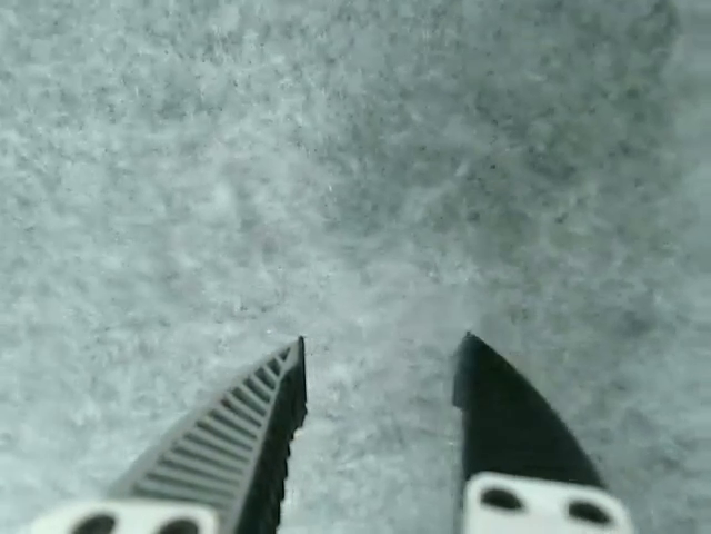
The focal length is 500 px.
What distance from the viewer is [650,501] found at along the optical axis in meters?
0.187

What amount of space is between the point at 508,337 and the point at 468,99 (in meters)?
0.073

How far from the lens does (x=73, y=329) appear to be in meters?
0.156

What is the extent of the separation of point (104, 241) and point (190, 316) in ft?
0.106

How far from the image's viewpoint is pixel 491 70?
124 millimetres

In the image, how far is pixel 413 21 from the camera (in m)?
0.120

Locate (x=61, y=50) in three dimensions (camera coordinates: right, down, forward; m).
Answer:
(-0.070, -0.052, 0.126)

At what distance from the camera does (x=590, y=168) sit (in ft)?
0.440

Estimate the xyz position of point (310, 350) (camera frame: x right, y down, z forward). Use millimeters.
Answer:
(-10, 29, 159)

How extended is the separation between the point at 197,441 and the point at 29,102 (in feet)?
0.326

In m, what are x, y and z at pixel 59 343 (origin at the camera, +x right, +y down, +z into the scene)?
(-0.089, 0.026, 0.158)

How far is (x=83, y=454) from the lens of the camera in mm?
172

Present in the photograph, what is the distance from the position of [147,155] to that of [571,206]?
116 mm

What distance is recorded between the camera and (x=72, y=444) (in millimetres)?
171

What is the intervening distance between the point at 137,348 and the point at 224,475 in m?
0.089

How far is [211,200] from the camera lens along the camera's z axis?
0.463ft

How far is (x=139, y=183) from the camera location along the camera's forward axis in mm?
139

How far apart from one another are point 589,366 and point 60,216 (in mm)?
165
